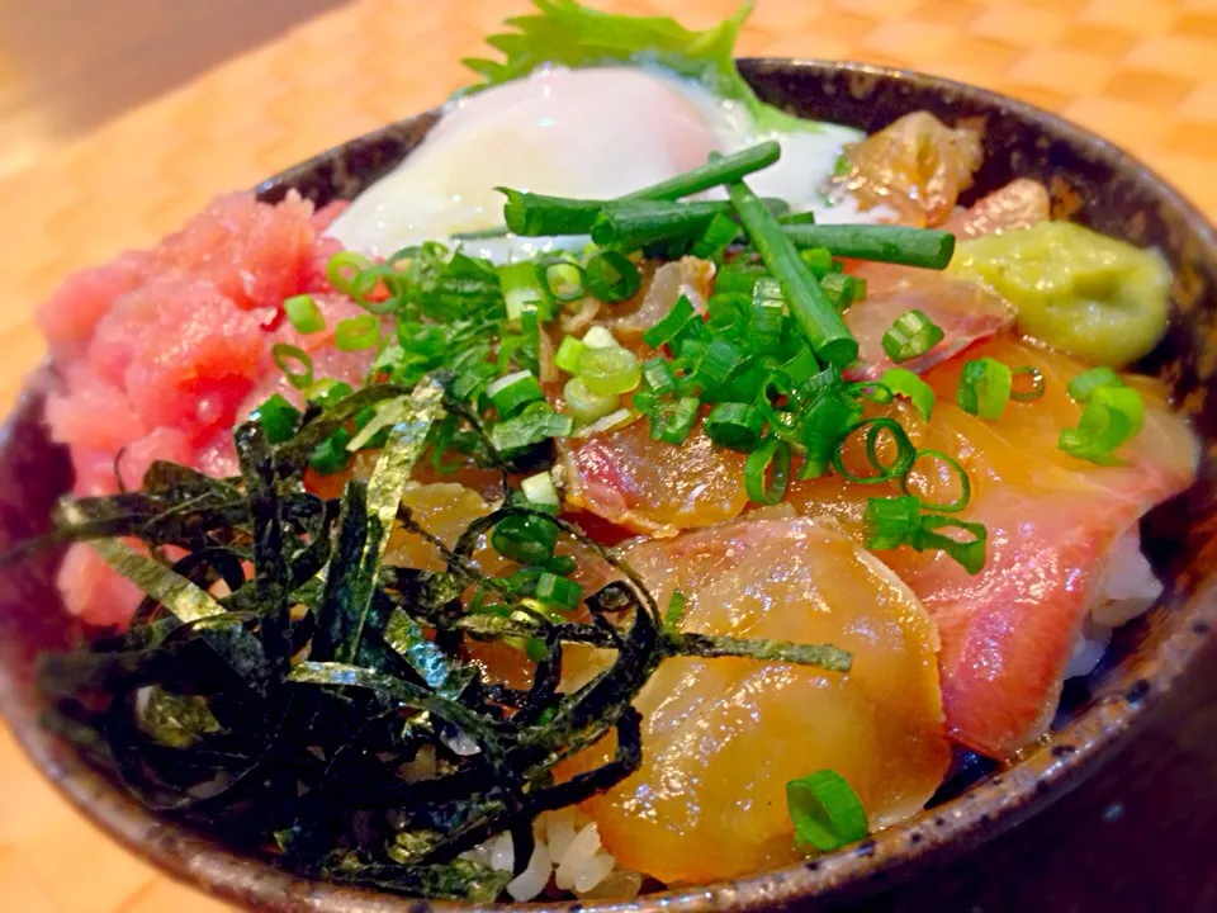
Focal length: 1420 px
<question>Before I do anything, I need to know how wide the raw fish slice at pixel [1026, 539] is. Write numbers in words.</question>
<answer>Four centimetres</answer>
<question>Which one is farther, camera-wise: the raw fish slice at pixel [1026, 539] or the green wasabi mound?</question>
<answer>The green wasabi mound</answer>
<question>How much does the green wasabi mound measure along its longest side? Write numbers in words.</question>
<answer>Three centimetres</answer>
<question>What's the depth to the sliced green onion at pixel [795, 280]? Write numbers in words.</question>
<answer>Sixteen centimetres</answer>
<question>Determine the length of the shredded nori. Write numbers in words.</question>
<answer>Eight centimetres</answer>
<question>Guess how far the shredded nori is from the lens. Write numbers in words.</question>
<answer>Fourteen centimetres</answer>
<question>how far away is the green wasabi mound at pixel [1076, 288] from the shredded nori at pixel [353, 666]
Write numbers in words.</question>
<answer>Ten centimetres</answer>
